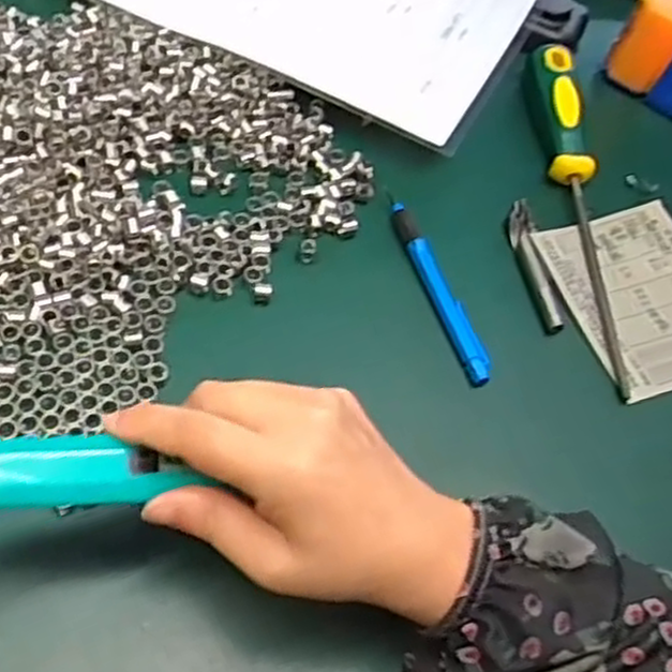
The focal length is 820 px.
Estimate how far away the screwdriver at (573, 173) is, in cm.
47.4
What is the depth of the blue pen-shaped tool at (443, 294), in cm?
44.2
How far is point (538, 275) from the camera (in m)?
0.456
